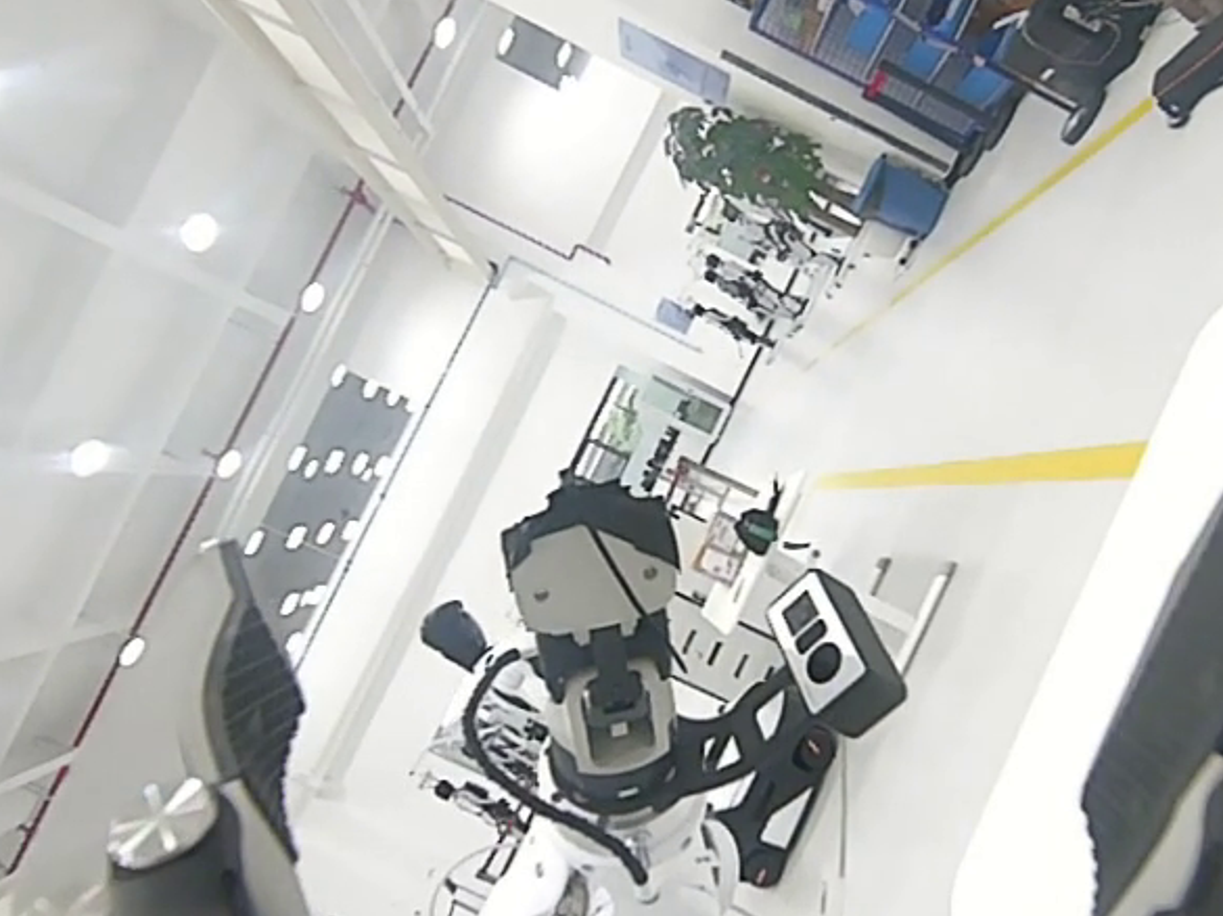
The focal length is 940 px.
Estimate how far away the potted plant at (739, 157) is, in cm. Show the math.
Real size ≈ 115.3 cm
Edge pixels: (665, 135), (835, 185)
Size in the image = sqrt((835 - 665)^2 + (185 - 135)^2) = 177 px
Distance = focal length * real size / size in the image = 940 * 115.3 / 177 = 612.3 cm
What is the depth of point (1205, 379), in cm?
77.1
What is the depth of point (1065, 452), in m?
2.684
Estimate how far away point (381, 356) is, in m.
7.765
